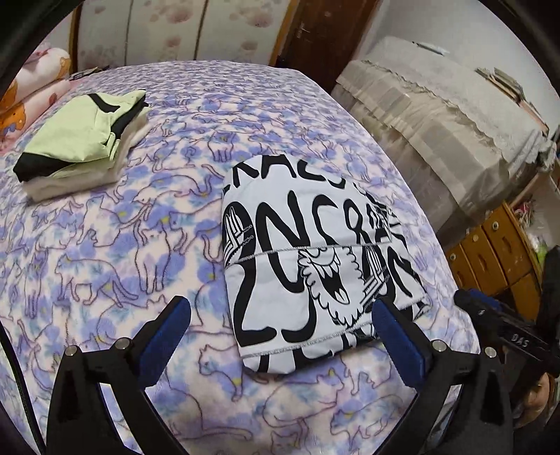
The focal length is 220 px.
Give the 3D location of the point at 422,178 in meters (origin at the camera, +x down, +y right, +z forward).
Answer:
(-0.302, 0.741, 0.900)

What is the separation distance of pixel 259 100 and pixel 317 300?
26.64 inches

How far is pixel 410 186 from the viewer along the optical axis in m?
0.98

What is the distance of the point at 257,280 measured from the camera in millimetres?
230

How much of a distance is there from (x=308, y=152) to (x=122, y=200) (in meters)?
0.42

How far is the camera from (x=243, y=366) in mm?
215

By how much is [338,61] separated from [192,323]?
9.656ft

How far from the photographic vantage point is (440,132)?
2.466 ft

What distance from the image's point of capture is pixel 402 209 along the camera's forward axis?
0.47 m

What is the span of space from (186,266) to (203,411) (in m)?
0.19

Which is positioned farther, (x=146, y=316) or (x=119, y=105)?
(x=119, y=105)

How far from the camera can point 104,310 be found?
0.20 meters

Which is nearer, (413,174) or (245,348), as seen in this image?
(245,348)

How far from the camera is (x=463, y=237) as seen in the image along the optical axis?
0.82 metres

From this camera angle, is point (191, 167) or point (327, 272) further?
point (191, 167)

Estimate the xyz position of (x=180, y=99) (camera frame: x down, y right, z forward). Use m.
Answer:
(-0.443, -0.316, 0.534)

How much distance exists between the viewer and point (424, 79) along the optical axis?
81.9 cm

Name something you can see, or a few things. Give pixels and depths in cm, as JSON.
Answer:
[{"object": "black-and-white shirt", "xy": [308, 259], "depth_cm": 24.8}]
